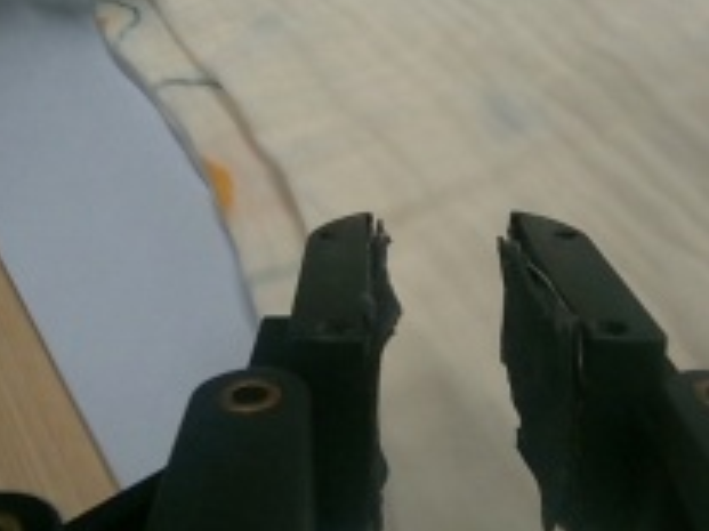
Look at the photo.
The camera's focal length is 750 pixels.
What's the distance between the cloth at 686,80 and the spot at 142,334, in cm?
roughly 14.7 cm

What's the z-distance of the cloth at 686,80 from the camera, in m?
roughly 0.181 m

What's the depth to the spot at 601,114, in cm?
roughly 18.2 cm

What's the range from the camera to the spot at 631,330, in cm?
roughly 7.5 cm

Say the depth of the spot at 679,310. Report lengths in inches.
roughly 6.0 in

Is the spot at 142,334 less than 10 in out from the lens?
yes

